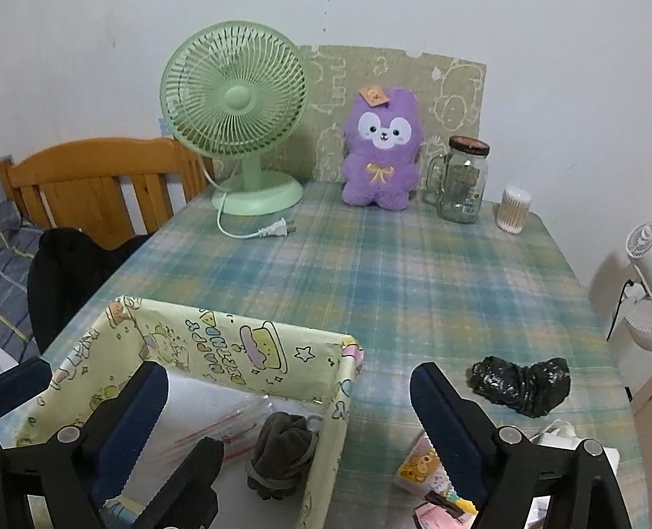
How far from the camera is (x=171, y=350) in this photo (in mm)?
247

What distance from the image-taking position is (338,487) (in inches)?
8.22

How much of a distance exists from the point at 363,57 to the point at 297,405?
564 millimetres

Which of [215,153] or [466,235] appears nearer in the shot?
[215,153]

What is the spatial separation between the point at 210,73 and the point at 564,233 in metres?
0.767

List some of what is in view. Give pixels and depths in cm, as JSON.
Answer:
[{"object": "plaid tablecloth", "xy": [398, 272], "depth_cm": 42.5}, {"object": "yellow birthday box", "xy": [327, 436], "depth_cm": 15.5}]

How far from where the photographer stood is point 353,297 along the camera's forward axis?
385 mm

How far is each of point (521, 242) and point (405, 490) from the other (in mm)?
456

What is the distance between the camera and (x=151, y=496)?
0.584ft

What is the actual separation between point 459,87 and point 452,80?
18 mm

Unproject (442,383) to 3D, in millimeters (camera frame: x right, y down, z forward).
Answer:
(39, 38, 99)

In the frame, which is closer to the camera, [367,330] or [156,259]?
[367,330]

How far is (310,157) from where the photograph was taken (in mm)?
646

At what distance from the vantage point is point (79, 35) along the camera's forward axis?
0.495 m

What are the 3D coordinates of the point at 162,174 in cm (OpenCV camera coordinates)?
(-38.6, -22.0, 70.6)

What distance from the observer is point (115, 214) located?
0.786 m

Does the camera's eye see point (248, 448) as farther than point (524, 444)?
Yes

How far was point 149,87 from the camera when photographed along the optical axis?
582 mm
